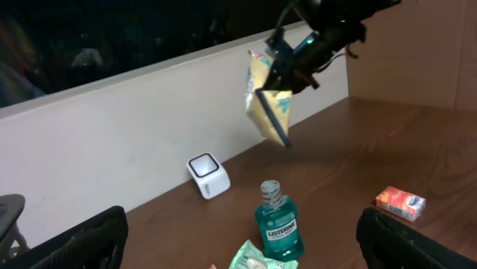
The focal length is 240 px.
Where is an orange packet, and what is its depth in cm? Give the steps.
Position in the image: (396, 201)
Endpoints: (395, 214), (405, 191)
Span in pixels = sqrt((405 - 395)^2 + (214 - 191)^2) = 25 px
Real span ≈ 5.1 cm
Distance from the camera = focal length * real span / span in pixels = 240 * 5.1 / 25 = 49.0 cm
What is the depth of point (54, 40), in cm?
62.1
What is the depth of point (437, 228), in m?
0.445
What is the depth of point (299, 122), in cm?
100.4
